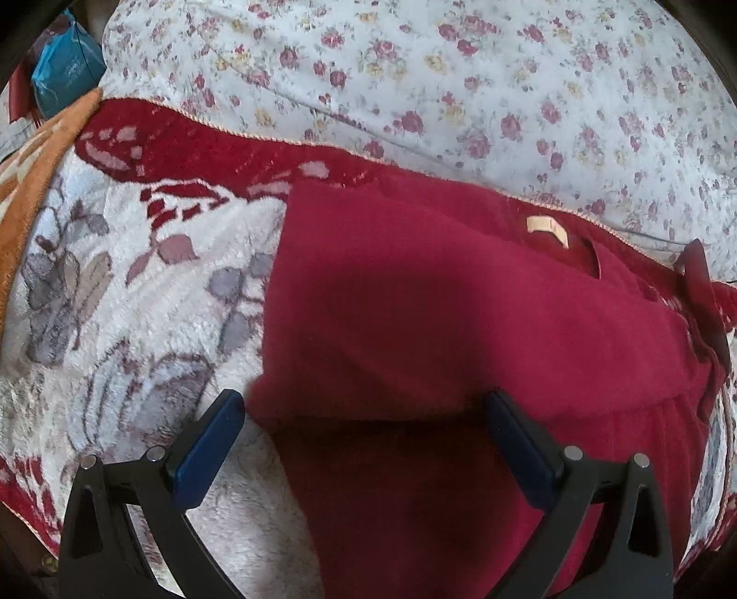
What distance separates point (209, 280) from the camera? 14.7 cm.
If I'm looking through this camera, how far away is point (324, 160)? 25.4 cm.
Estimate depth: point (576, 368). 11.6 cm.
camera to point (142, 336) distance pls 13.8 cm.
